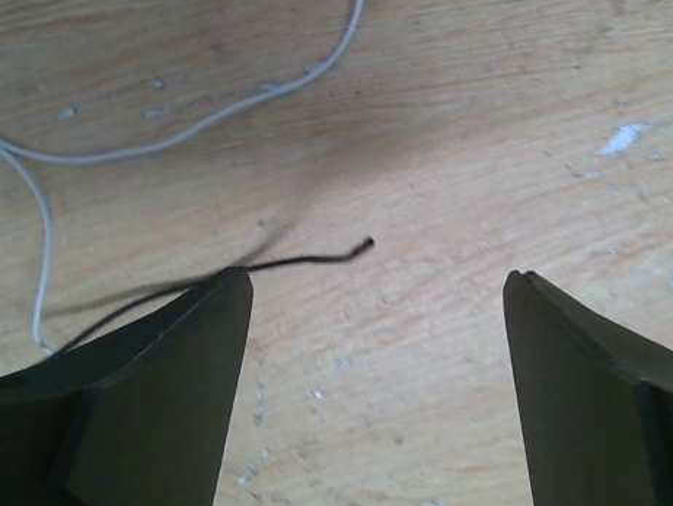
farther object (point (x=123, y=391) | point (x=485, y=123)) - Point (x=485, y=123)
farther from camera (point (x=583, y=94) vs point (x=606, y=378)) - Point (x=583, y=94)
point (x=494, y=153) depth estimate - 18.9 cm
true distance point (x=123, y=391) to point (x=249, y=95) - 12.1 cm
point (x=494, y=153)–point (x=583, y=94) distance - 3.5 cm
